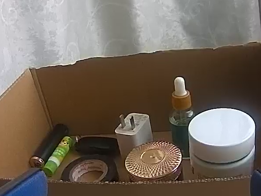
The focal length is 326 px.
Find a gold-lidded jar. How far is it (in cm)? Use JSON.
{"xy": [153, 161], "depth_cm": 31.4}
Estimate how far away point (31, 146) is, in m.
0.398
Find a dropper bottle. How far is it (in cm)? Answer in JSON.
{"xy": [181, 114], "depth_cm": 35.3}
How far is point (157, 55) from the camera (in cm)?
38.6
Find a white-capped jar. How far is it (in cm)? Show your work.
Position in the image: (221, 140)
Edge pixels: (189, 142), (255, 142)
Span in pixels = 255 - 189 = 66 px
True span ~ 4.9 cm
Depth = focal length * true span / span in pixels = 326 * 4.9 / 66 = 24.2 cm
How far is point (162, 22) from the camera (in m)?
1.102
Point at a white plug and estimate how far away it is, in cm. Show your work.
Position in the image: (133, 130)
Edge pixels: (116, 137), (151, 128)
Span in pixels = sqrt((151 - 116)**2 + (137 - 128)**2) = 36 px
True span ~ 4.3 cm
Depth = focal length * true span / span in pixels = 326 * 4.3 / 36 = 38.9 cm
